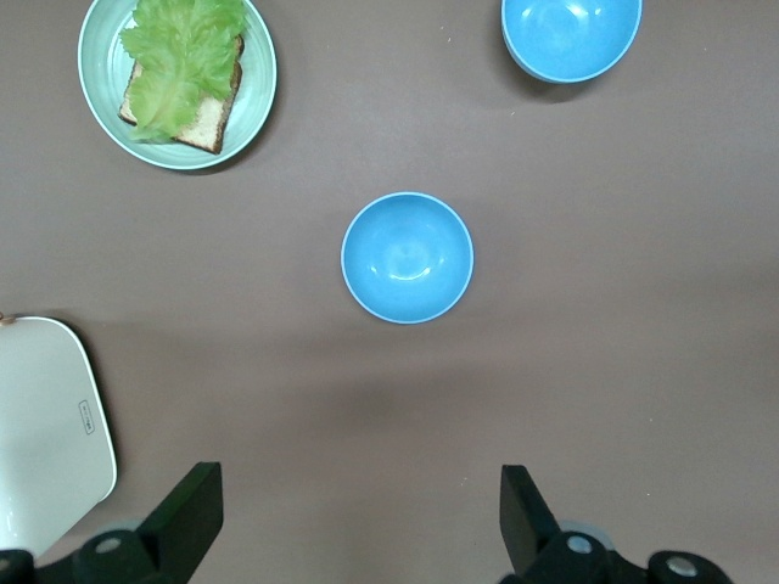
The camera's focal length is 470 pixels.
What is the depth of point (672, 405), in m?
0.564
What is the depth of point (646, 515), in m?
0.590
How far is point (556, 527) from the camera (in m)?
0.117
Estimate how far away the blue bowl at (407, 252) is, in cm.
50.2
